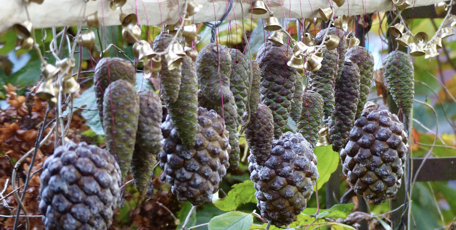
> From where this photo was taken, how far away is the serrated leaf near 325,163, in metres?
1.059 metres
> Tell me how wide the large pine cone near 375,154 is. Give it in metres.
0.072 metres
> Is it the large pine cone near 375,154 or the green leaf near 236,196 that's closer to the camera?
The large pine cone
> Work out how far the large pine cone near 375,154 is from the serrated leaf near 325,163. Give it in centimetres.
29.2 centimetres
